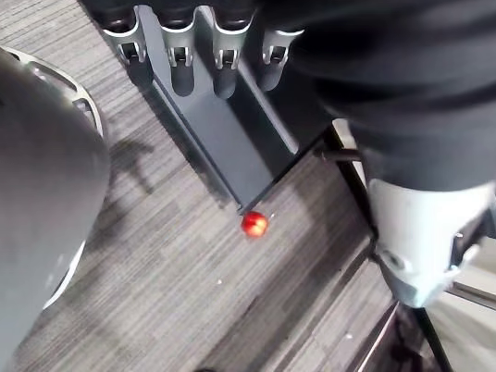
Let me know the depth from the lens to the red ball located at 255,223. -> 24.6 in
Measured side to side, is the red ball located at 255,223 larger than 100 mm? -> no
